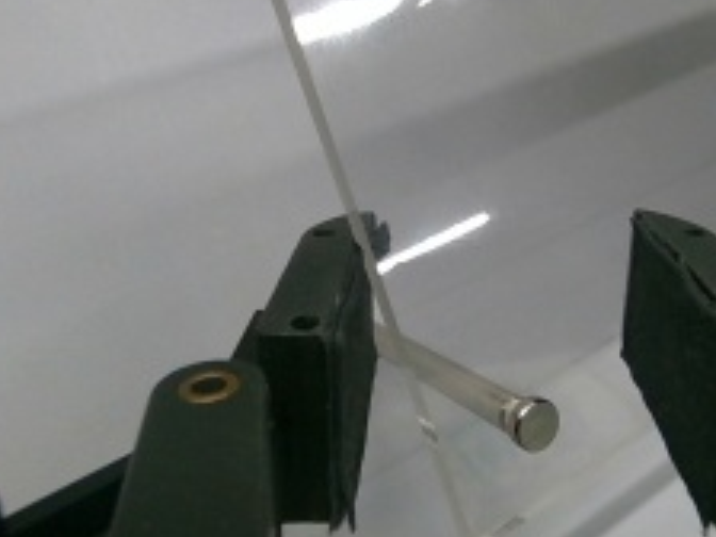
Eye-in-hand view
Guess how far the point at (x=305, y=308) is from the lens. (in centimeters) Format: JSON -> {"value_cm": 8.2}
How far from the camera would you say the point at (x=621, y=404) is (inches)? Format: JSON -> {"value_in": 6.1}
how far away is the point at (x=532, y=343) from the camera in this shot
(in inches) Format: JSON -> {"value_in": 6.6}
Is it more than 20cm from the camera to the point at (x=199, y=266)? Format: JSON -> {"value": false}
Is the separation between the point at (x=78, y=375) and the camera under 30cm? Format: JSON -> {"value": true}
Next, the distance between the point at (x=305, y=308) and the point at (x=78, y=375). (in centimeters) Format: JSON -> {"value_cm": 8.6}
